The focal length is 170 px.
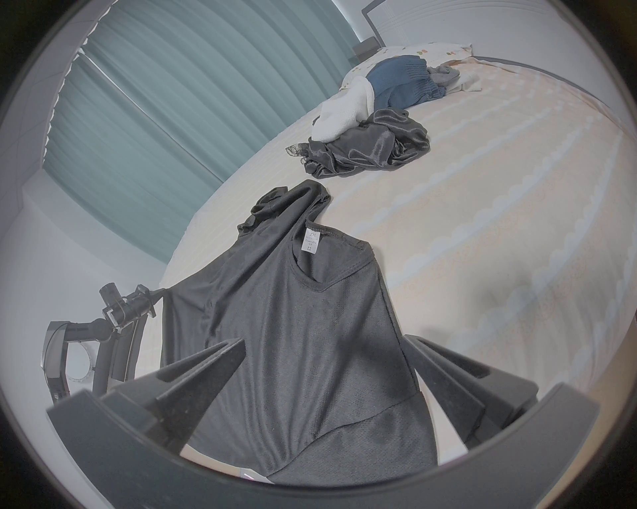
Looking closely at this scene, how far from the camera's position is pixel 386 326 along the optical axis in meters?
0.126

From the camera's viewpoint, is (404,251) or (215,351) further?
(404,251)

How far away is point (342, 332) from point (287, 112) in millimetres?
1605

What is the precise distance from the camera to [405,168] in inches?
8.16

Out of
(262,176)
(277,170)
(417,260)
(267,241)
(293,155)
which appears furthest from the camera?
(262,176)

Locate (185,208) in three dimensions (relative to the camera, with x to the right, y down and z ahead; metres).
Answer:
(-1.434, -0.496, 1.544)

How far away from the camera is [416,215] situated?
0.165m

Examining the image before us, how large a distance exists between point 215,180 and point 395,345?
1847 millimetres

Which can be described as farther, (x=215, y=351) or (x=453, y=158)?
(x=453, y=158)

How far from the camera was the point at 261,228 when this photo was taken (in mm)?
301

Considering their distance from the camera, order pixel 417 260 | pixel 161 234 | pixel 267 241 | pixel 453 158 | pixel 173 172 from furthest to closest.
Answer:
pixel 161 234 → pixel 173 172 → pixel 267 241 → pixel 453 158 → pixel 417 260

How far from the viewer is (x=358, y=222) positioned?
206 millimetres

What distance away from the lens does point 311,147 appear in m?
0.295

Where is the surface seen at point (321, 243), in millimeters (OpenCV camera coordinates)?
(4, -14, 221)

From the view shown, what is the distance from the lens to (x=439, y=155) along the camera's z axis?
18.4 cm

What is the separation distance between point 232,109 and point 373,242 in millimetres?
1601

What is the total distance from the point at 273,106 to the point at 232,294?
151.0cm

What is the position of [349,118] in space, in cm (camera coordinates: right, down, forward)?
(5.8, -24.7, 26.1)

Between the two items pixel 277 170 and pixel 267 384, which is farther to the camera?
pixel 277 170

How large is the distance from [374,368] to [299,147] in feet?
1.235

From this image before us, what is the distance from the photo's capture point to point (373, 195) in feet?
0.708

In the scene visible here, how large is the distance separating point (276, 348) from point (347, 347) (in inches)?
3.29

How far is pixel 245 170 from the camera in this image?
878 mm
